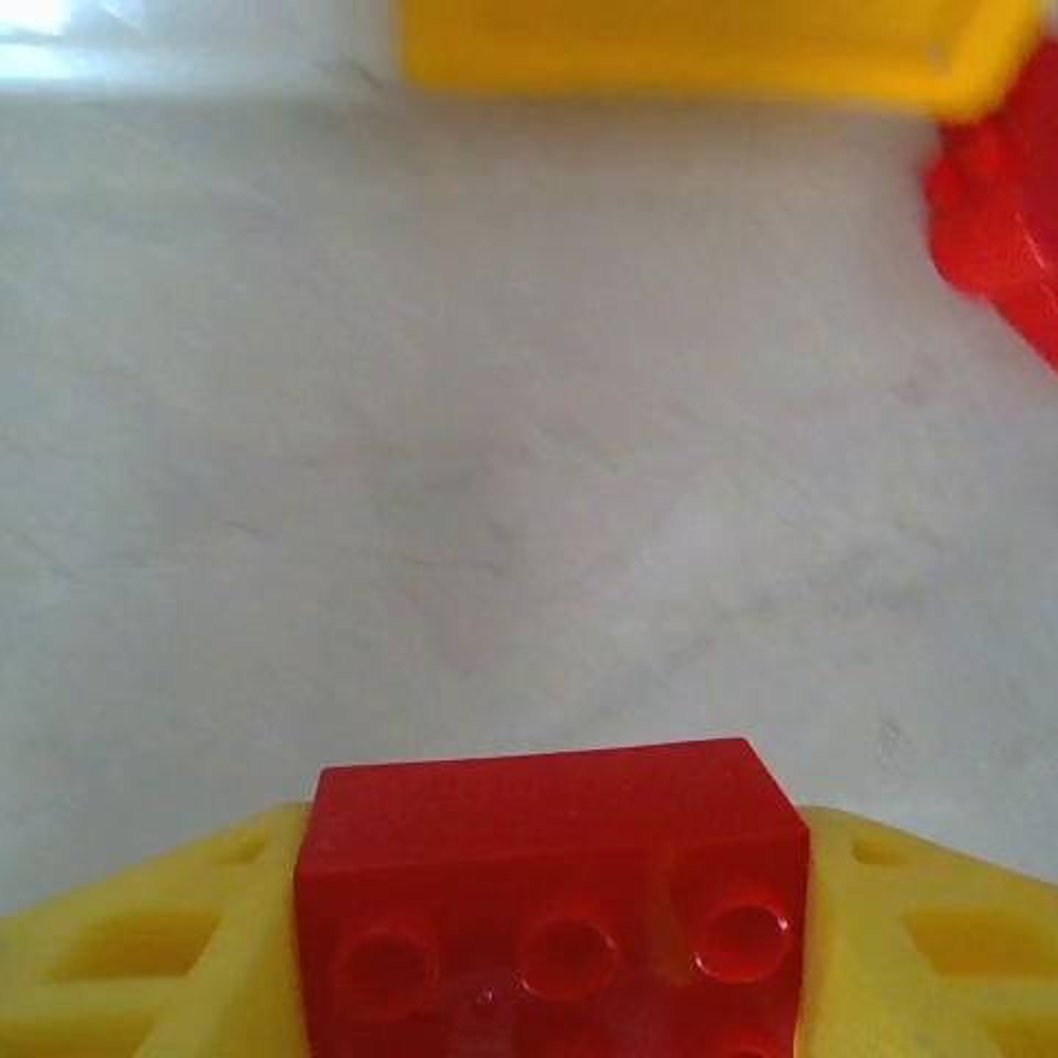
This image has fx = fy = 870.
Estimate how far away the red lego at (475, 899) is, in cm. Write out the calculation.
True span ~ 4.6 cm
Endpoints: (296, 899), (805, 899)
Apparent span = 805 - 296 = 509 px
Distance from the camera = focal length * true span / apparent span = 870 * 4.6 / 509 = 7.9 cm
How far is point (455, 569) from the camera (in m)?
0.20
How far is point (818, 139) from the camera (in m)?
0.20
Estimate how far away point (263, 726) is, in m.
0.19
